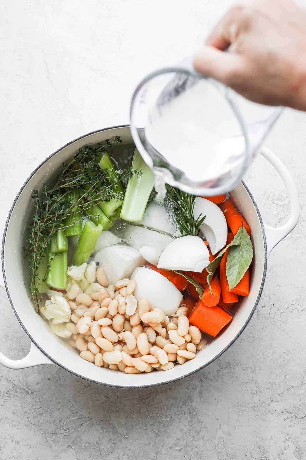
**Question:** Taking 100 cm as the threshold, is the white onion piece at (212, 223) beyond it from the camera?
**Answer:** nope

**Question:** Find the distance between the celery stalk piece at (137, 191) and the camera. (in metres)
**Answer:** The celery stalk piece at (137, 191) sits 0.613 m from the camera.

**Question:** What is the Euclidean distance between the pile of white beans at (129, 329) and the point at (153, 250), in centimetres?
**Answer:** In the real scene, the pile of white beans at (129, 329) and the point at (153, 250) are separated by 8.7 cm, point to point.

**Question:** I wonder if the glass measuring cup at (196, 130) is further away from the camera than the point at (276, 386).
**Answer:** nope

